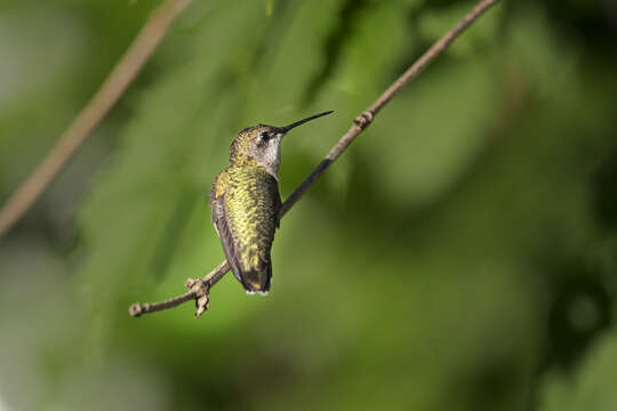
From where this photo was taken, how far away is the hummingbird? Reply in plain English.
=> Approximately 0.369 m.
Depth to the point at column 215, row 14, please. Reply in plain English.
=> I'd say 0.472 m.
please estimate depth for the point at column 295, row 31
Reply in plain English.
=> I'd say 0.444 m.
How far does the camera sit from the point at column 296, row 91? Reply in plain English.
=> Estimated at 0.429 m.
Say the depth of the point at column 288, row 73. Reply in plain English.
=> 0.436 m.
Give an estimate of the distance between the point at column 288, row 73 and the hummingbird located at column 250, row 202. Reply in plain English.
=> It comes to 0.088 m.
